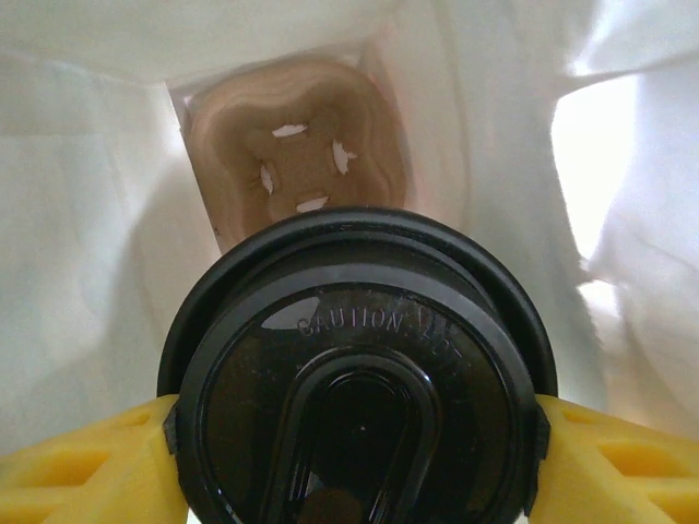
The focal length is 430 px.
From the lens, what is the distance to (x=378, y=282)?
0.079 metres

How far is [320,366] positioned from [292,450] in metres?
0.018

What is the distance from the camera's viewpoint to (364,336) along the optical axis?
0.081 metres

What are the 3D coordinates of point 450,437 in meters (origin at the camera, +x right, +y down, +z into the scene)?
(0.020, 0.034, 0.084)

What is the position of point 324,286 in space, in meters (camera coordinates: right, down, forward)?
(-0.005, 0.005, 0.080)

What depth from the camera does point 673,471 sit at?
0.066 metres

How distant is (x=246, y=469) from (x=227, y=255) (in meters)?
0.044

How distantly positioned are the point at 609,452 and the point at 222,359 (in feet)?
0.227

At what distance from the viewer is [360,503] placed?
0.276 feet

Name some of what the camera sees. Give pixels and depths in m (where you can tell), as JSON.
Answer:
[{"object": "cardboard carrier", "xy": [295, 142]}, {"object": "takeout coffee", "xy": [360, 360], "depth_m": 0.081}]

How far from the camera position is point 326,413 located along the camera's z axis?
84 millimetres

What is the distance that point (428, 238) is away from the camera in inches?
3.69

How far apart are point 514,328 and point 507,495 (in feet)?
0.113

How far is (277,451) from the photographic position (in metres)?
0.083

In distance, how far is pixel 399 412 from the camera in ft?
0.274
